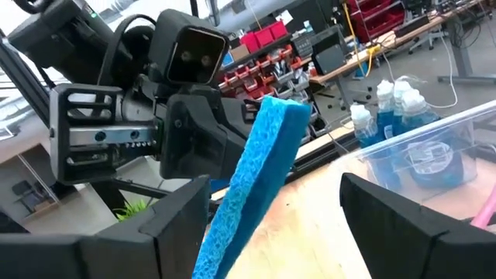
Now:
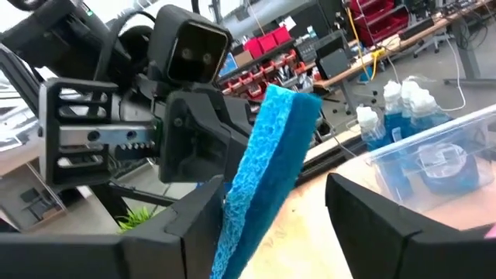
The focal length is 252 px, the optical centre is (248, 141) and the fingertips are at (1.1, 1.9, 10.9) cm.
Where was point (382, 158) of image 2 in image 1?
[374, 155]
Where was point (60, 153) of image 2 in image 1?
[69, 152]
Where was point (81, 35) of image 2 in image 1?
[86, 37]
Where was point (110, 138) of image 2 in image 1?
[115, 138]
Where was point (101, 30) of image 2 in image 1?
[106, 33]
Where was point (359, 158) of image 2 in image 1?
[352, 154]
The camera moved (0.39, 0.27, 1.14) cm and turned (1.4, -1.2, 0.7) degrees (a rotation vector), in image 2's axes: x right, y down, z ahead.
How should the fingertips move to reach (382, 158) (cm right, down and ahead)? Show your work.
Same point in image 1: (374, 155)
Lens distortion: small
Without the rotation = (374, 155) rotated by (-1.4, 1.2, -0.7) degrees = (381, 160)
Parallax in y = 160 - 158 = 2 px, too small to triangulate
Estimated depth ≈ 31.6 cm
Right of the camera = (x - centre x) · depth / focal length = (382 - 248) · 31.6 / 252 = 16.8 cm
Down from the camera = (y - centre y) · depth / focal length = (158 - 141) · 31.6 / 252 = 2.1 cm
From the fingertips = (right, down, depth) - fingertips = (16.8, 2.1, 31.6) - (1.1, 1.9, 10.9) = (15.7, 0.2, 20.7) cm
Between the fingers? no
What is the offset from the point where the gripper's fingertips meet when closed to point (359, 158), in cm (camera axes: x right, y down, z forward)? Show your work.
Same point in image 1: (352, 154)
Lens distortion: small
Without the rotation = (352, 154) rotated by (-1.4, 1.2, -0.7) degrees = (359, 159)
Parallax in y = 159 - 158 = 1 px, too small to triangulate
Estimated depth ≈ 32.6 cm
Right of the camera = (x - centre x) · depth / focal length = (359 - 248) · 32.6 / 252 = 14.4 cm
Down from the camera = (y - centre y) · depth / focal length = (158 - 141) · 32.6 / 252 = 2.2 cm
From the fingertips = (right, down, depth) - fingertips = (14.4, 2.2, 32.6) - (1.1, 1.9, 10.9) = (13.3, 0.3, 21.7) cm
Between the fingers? no
